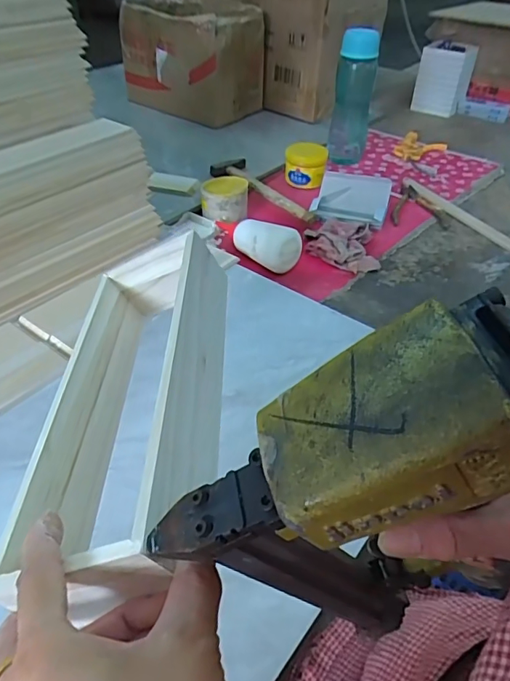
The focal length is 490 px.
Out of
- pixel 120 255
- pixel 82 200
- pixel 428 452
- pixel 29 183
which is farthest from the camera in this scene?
pixel 120 255

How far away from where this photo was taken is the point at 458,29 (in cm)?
126.0

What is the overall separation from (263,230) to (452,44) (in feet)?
3.182

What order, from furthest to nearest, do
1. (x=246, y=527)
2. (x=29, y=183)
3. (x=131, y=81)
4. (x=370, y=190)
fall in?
(x=131, y=81), (x=370, y=190), (x=29, y=183), (x=246, y=527)

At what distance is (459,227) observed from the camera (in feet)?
2.712

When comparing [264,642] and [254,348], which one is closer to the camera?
[264,642]

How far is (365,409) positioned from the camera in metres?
0.168

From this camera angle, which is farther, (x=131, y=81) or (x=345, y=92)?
(x=131, y=81)

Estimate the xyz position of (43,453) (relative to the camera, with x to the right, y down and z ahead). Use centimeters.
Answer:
(-13.3, 7.1, 30.9)

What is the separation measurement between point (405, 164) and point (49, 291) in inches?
30.04

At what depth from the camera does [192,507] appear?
0.210m

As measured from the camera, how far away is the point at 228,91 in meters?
1.159

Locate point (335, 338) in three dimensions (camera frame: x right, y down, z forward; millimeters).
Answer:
(95, -2, 581)

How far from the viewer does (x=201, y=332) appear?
0.350m

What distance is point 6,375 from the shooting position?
52.0cm

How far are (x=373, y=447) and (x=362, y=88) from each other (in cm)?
103.4

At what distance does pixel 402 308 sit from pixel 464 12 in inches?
43.46

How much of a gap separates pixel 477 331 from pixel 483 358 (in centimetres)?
1.3

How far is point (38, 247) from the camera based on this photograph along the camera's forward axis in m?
0.597

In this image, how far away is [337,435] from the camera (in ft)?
0.558

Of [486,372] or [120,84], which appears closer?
[486,372]

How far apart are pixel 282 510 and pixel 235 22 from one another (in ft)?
4.013

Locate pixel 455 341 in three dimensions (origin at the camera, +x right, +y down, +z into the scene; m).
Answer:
(0.067, 0.000, 0.163)
